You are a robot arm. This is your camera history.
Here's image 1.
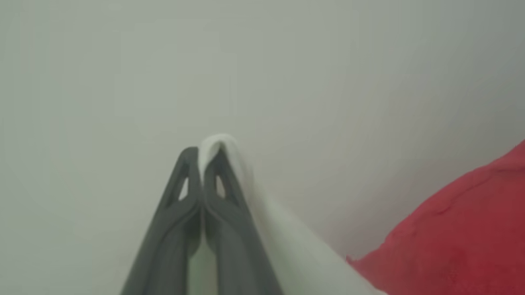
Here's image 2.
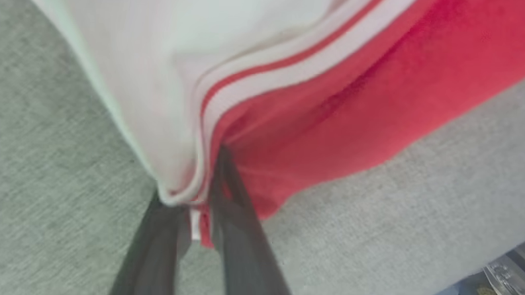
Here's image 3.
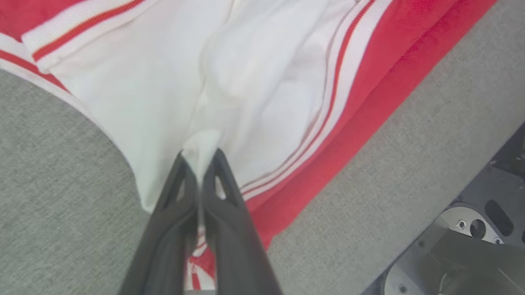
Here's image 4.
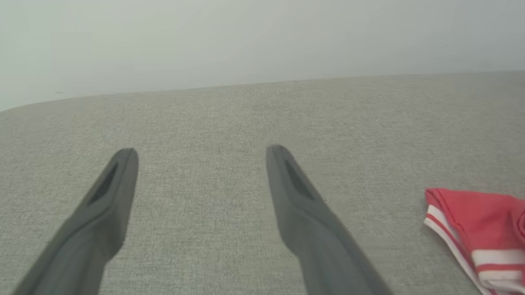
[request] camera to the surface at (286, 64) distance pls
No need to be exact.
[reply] 62 cm or so.
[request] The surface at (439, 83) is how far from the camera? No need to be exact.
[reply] It's 42 cm away.
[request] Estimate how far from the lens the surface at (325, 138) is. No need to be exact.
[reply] Roughly 32 cm from the viewpoint.
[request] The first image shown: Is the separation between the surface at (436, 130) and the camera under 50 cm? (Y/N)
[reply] Y
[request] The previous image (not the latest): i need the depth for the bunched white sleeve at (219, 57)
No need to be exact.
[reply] Around 15 cm.
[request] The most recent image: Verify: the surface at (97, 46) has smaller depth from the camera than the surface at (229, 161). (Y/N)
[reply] N
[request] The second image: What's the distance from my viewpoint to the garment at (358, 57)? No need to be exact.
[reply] It's 8 cm away.
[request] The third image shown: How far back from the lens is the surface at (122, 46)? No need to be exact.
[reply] About 15 cm.
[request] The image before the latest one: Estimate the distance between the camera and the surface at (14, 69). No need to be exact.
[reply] Approximately 14 cm.
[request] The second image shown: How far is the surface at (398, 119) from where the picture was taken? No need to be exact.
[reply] About 9 cm from the camera.
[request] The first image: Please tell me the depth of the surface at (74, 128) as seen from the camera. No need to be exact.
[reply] The depth is 24 cm.
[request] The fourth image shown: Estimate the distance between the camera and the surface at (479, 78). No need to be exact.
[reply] Estimated at 43 cm.
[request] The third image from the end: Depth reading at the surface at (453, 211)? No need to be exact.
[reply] I'd say 13 cm.
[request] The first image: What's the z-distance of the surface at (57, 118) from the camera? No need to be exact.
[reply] It's 24 cm away.
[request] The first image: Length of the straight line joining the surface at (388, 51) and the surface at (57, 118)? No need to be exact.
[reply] Just about 30 cm.
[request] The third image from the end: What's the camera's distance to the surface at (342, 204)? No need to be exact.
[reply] Roughly 11 cm.
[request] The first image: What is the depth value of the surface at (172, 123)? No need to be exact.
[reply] I'd say 27 cm.
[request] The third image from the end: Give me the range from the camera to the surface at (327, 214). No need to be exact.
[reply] The camera is 11 cm from the surface at (327, 214).
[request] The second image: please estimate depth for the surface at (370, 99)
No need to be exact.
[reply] Roughly 9 cm from the viewpoint.
